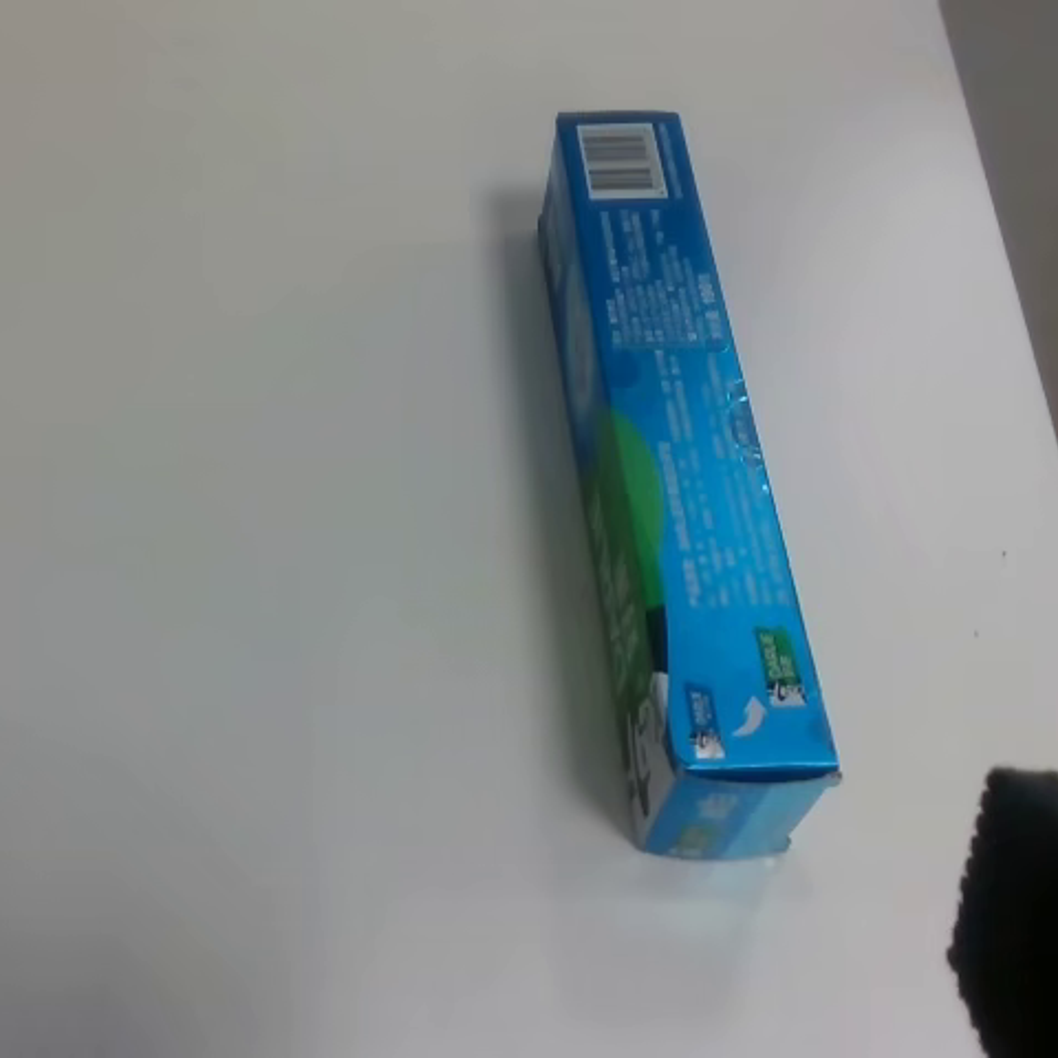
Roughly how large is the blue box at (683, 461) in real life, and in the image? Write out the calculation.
Real size ~ 24.3 cm
Opposite edges: (634, 112), (739, 858)
Apparent size = sqrt((739 - 634)**2 + (858 - 112)**2) = 753 px
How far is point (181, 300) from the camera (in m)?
0.470
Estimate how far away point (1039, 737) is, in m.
0.404
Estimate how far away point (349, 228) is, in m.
0.495
